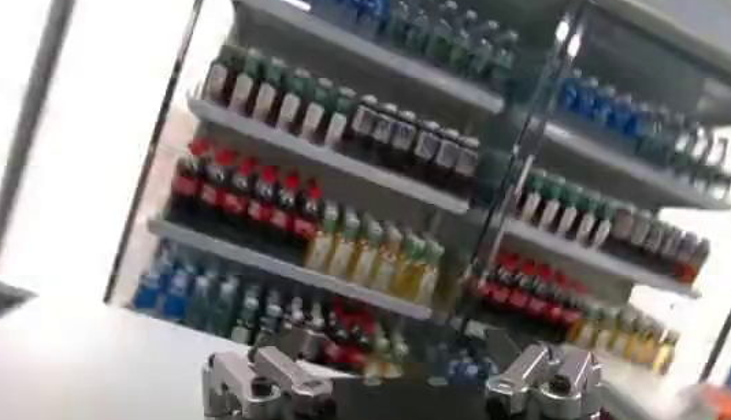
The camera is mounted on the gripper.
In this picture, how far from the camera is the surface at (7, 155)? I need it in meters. around 1.722m
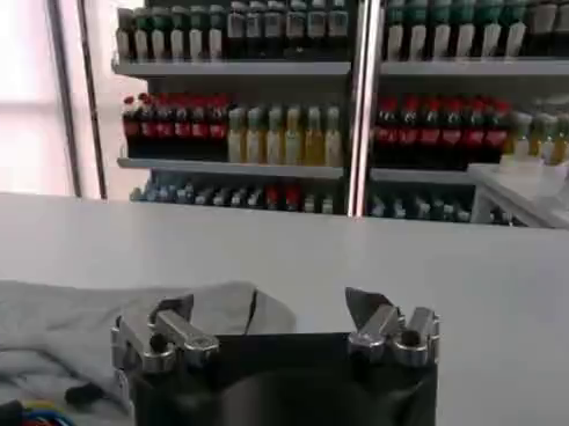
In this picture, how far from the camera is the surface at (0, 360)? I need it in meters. around 0.297m
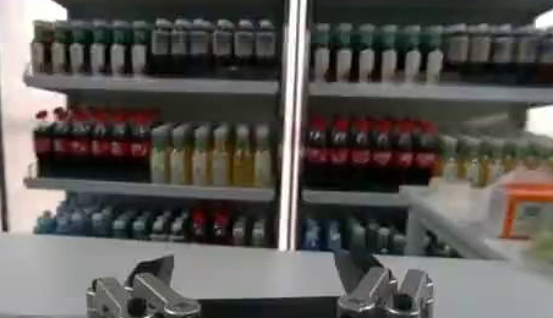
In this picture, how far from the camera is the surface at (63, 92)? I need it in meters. around 1.637m
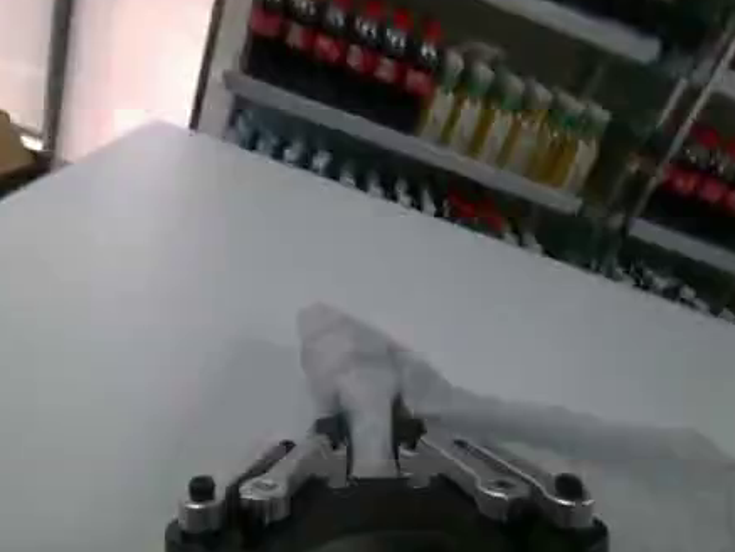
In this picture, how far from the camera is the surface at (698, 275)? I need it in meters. around 1.624m
